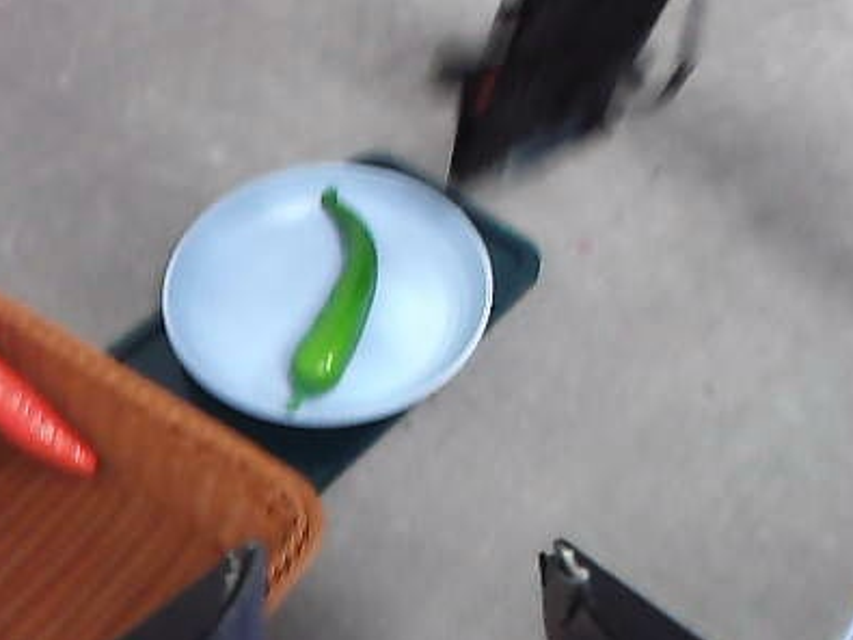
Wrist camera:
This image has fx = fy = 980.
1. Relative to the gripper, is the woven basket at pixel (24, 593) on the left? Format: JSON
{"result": true}
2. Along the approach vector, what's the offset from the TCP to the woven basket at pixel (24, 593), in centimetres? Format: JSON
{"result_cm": 31.8}
